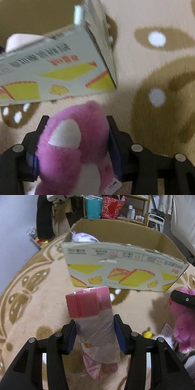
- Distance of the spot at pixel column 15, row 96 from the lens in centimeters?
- Somewhere near 18.3 centimetres.
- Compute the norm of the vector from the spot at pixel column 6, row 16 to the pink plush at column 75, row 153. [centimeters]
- approx 25.5 centimetres
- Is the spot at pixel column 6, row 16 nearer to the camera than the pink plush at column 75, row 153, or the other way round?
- Looks like the pink plush at column 75, row 153.
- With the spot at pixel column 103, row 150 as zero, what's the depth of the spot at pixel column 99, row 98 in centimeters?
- Roughly 8.9 centimetres farther from the camera.
